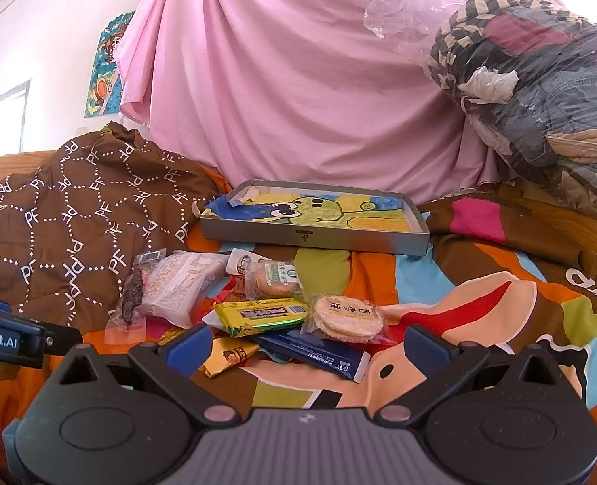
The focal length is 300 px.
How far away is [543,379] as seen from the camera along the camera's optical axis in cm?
5.8

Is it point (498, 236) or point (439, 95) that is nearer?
point (498, 236)

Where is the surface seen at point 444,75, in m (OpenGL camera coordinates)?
(0.269, 0.316, -0.452)

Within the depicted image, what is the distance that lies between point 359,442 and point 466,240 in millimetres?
435

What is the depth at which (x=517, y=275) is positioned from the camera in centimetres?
28.4

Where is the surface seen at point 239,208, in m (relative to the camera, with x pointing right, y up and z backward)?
(-0.116, 0.066, -0.581)

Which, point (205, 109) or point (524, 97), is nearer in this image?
point (524, 97)

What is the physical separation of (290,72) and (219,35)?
0.22 m

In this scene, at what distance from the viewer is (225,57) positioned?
626mm

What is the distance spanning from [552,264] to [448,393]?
432 mm

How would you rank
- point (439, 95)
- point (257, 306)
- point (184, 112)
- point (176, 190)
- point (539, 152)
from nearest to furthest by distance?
point (257, 306)
point (539, 152)
point (176, 190)
point (439, 95)
point (184, 112)

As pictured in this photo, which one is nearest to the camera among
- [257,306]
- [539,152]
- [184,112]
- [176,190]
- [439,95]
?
[257,306]

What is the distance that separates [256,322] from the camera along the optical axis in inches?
11.19

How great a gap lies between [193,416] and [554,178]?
56.0 centimetres

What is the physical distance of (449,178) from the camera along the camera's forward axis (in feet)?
2.02

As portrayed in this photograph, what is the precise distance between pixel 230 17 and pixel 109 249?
63.2 cm

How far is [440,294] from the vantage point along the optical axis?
1.140ft

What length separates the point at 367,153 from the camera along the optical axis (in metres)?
0.63

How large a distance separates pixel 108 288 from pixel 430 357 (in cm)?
37.4

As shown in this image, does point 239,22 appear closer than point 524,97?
No

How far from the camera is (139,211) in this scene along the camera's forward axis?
44.7cm

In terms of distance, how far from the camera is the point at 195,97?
2.048 ft

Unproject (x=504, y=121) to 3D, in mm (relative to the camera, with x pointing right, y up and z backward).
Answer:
(355, 217, -404)
